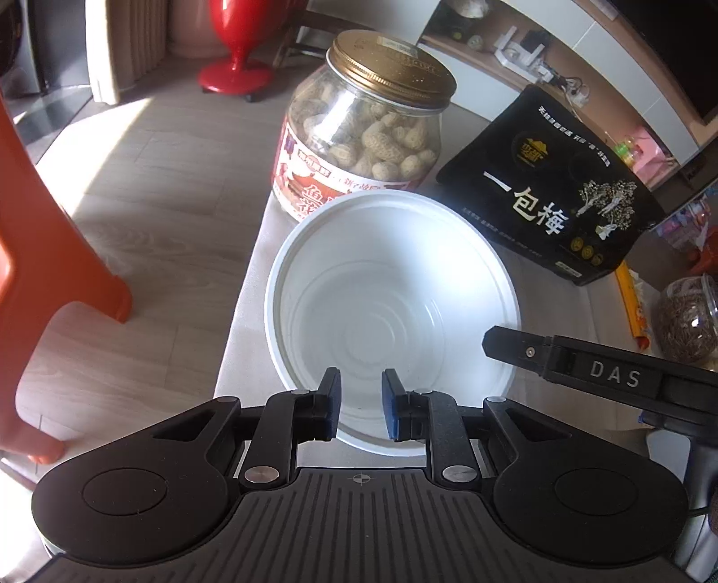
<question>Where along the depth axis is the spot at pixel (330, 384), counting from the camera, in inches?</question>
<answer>That's 4.6 inches.</answer>
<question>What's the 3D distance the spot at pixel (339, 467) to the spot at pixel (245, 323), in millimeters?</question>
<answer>Somewhere around 117 millimeters.</answer>
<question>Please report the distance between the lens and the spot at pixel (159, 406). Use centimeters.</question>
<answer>I'd estimate 51.2 centimeters.</answer>
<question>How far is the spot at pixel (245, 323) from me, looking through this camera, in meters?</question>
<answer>It's roughly 0.221 meters from the lens.</answer>
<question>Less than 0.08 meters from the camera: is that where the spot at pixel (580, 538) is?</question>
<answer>Yes.</answer>
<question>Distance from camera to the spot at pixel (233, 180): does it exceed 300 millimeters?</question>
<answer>Yes.</answer>
